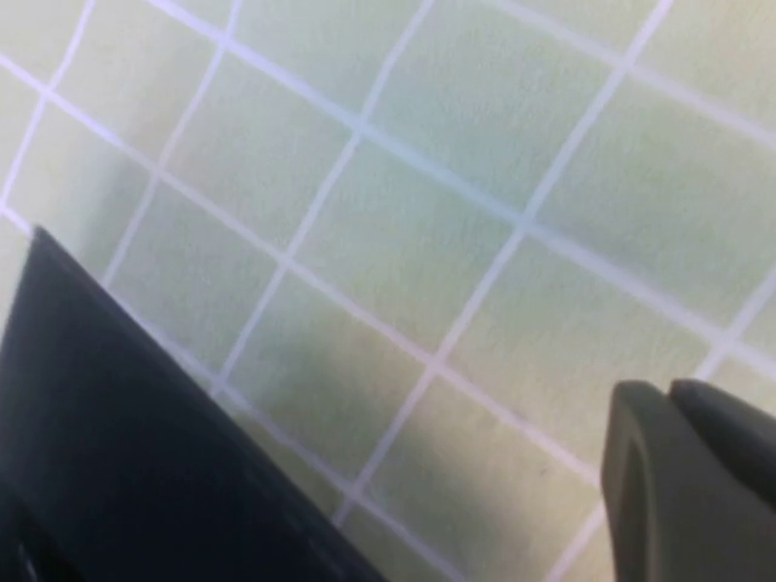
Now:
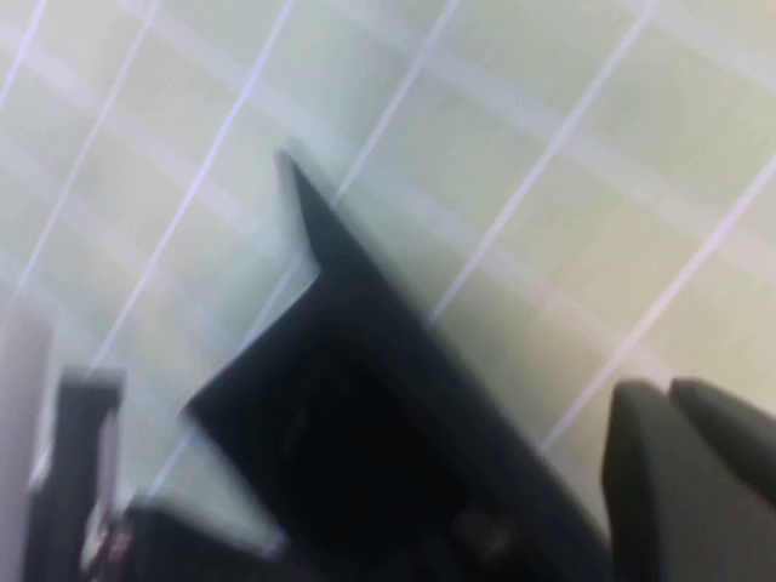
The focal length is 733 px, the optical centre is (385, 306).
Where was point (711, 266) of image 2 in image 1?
[426, 406]
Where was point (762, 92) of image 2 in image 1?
[457, 227]
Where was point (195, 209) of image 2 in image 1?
out of view
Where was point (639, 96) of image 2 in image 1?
[348, 231]
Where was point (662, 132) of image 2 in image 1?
[371, 268]
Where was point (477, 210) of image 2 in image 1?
[208, 349]
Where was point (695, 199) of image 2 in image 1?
[406, 337]
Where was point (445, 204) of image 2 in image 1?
[179, 343]
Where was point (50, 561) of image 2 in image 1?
out of view
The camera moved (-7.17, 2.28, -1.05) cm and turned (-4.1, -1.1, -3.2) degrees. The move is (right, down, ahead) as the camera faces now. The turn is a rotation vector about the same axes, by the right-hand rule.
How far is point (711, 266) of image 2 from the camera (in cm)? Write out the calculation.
Same point in image 1: (426, 406)
Lens distortion: small
Corrected for the turn = (426, 406) rotated by (4.1, 1.1, 3.2) degrees = (436, 356)
Parallax in x = 436 - 711 = -275 px
Pixels from centre = 436 - 385 = 51 px
Depth = (focal length × move right - pixels from centre × move ahead) / parallax = (733 × (-7.17) - 51 × (-1.05)) / (-275) = (-5255.61 - (-53.55)) / (-275) = -5202.06 / (-275) = 18.9 cm
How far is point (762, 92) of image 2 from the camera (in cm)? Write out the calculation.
Same point in image 1: (457, 227)
Lens distortion: small
Corrected for the turn = (457, 227) rotated by (4.1, 1.1, 3.2) degrees = (478, 178)
Parallax in x = 478 - 762 = -284 px
Pixels from centre = 478 - 385 = 93 px
Depth = (focal length × move right - pixels from centre × move ahead) / parallax = (733 × (-7.17) - 93 × (-1.05)) / (-284) = (-5255.61 - (-97.65)) / (-284) = -5157.96 / (-284) = 18.2 cm
